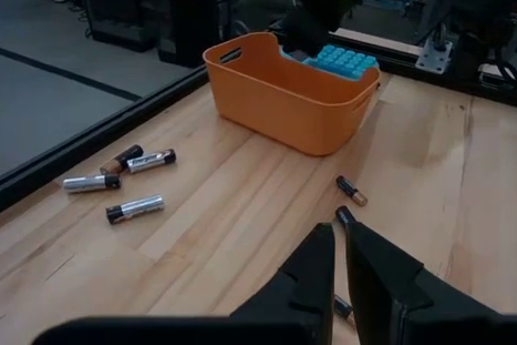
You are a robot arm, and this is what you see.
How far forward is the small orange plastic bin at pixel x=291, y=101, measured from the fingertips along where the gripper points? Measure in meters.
0.303
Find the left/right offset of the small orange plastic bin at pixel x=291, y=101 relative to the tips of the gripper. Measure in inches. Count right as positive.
-0.9
